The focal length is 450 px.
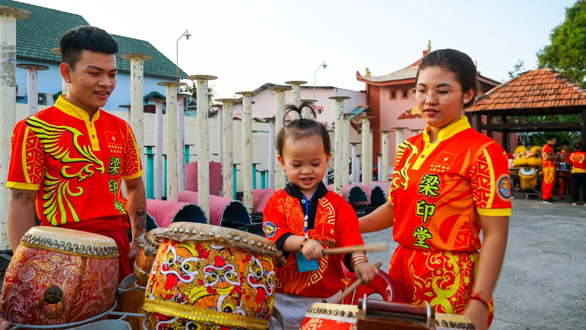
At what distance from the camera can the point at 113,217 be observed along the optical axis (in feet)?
7.18

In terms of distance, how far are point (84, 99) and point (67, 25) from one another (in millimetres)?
20138

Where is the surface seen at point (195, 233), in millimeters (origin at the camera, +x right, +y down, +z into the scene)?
(-309, 218, 1422)

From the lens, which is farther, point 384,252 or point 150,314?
point 384,252

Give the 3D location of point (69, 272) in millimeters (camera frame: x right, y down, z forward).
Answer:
(-796, 380, 1601)

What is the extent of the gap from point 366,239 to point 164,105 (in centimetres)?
1416

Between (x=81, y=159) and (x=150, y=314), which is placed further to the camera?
(x=81, y=159)

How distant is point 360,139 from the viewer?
19.5 m

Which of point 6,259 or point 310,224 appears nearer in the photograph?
point 310,224

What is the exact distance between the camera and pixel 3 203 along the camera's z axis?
3648 millimetres

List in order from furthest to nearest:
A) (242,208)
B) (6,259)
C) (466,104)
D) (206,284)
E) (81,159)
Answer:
(242,208) > (6,259) > (81,159) > (466,104) > (206,284)

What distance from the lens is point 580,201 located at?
11.1m

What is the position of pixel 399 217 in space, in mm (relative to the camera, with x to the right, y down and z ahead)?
(410, 203, 1736)

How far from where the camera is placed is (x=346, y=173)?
7.86 metres

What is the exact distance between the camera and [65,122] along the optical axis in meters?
2.08

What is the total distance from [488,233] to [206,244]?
928 millimetres

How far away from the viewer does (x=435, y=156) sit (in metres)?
1.63

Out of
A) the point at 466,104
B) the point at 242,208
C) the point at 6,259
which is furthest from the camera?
the point at 242,208

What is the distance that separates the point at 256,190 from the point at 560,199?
30.6 ft

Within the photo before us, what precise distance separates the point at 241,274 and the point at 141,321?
0.73 m

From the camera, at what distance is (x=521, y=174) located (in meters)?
12.1

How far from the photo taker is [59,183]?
6.66 ft

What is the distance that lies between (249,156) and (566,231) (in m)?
5.31
